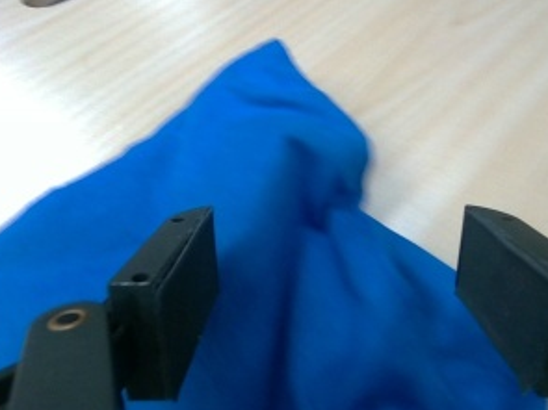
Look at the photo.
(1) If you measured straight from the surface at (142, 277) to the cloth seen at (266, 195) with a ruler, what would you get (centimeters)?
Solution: Around 8.0 cm.
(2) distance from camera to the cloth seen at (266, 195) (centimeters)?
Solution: 14.7 cm, roughly.
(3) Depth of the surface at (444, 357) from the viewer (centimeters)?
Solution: Approximately 11.2 cm.
